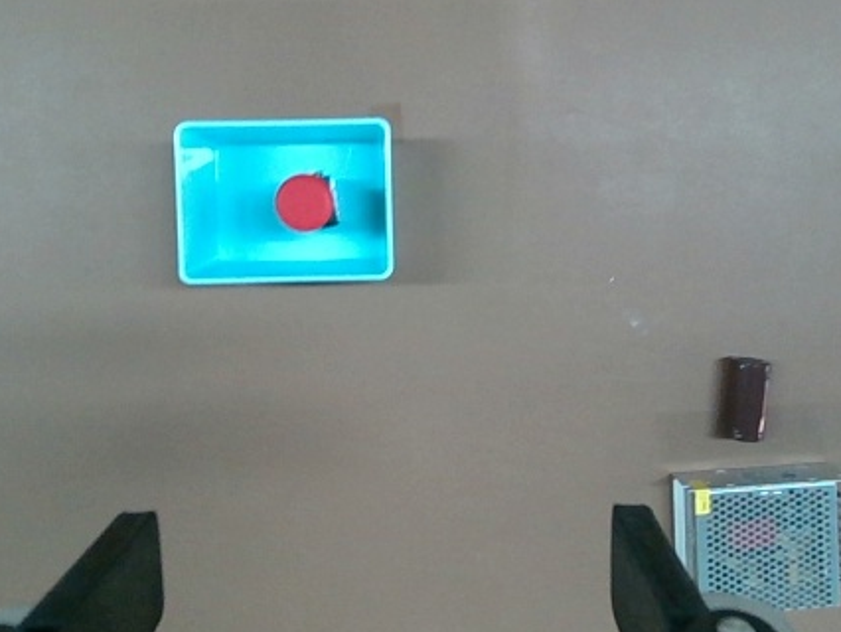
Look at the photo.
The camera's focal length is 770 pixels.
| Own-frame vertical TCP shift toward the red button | Up |
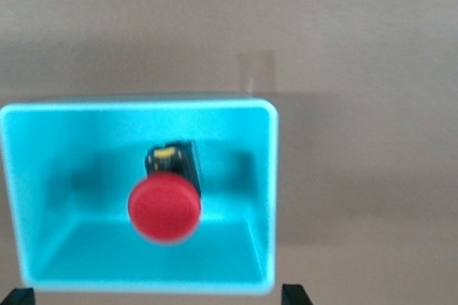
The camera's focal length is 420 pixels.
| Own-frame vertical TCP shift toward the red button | Up |
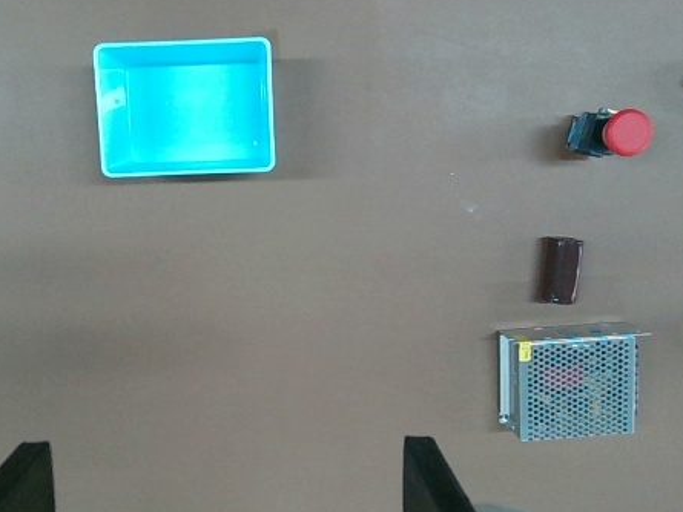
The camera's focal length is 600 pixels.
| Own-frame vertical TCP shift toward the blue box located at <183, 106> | Up |
